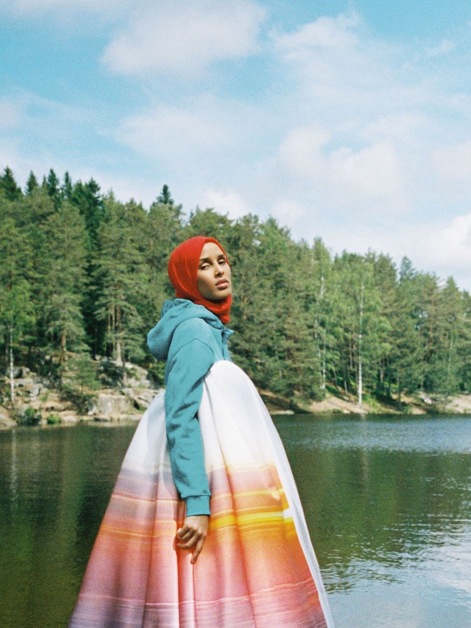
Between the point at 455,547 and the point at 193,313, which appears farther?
the point at 455,547

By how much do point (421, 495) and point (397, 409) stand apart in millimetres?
65210

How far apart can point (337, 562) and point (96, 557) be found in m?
5.32

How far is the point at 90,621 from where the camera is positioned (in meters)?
2.79

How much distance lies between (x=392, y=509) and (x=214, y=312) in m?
9.35

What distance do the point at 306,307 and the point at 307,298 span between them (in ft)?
2.89

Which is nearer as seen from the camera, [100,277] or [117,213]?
[100,277]

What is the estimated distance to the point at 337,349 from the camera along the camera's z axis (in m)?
79.8

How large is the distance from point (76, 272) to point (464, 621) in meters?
56.2

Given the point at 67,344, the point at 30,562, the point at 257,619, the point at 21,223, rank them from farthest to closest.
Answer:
the point at 21,223 > the point at 67,344 > the point at 30,562 > the point at 257,619

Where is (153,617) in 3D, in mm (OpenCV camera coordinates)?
(-283, 1042, 2653)

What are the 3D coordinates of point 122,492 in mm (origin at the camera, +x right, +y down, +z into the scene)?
(-415, 649, 2870)

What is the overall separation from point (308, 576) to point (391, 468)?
16.2m

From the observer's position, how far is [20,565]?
24.9 ft

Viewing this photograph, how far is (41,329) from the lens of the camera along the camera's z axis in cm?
5968

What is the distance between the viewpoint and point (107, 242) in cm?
6401

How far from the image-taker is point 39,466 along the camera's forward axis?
19.3m

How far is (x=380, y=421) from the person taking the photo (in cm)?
5163

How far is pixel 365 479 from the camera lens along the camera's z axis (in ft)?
52.3

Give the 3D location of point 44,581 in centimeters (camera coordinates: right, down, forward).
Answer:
(-171, 238, 688)

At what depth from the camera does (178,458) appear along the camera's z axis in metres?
2.74

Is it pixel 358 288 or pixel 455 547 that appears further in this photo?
pixel 358 288

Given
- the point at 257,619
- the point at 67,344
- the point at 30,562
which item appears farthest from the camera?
the point at 67,344
